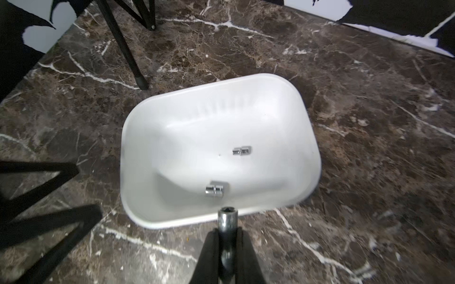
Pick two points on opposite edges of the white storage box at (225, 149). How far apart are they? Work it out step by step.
Real span ~ 24.2 cm
Edge pixels: (120, 170), (313, 132)
Span in the image = sqrt((313 - 120)**2 + (170 - 132)**2) = 197 px
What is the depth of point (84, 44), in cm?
37.3
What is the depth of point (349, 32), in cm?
30.7
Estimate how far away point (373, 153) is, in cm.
24.4
